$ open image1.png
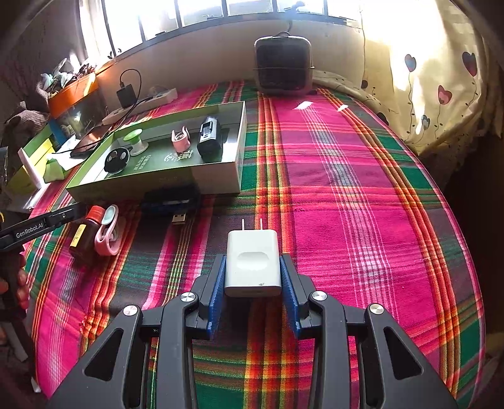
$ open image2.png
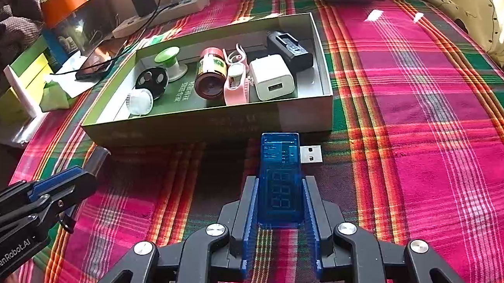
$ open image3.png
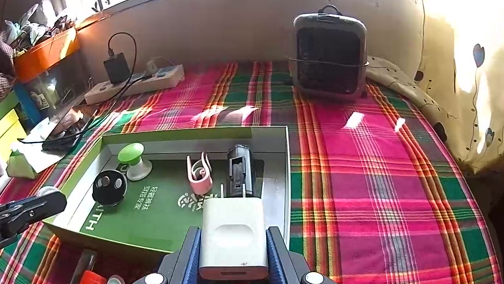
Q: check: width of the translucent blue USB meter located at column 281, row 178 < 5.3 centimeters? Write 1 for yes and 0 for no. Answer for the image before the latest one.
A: 1
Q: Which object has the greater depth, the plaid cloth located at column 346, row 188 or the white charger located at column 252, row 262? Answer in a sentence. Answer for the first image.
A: Of the plaid cloth located at column 346, row 188 and the white charger located at column 252, row 262, the camera is farther from the plaid cloth.
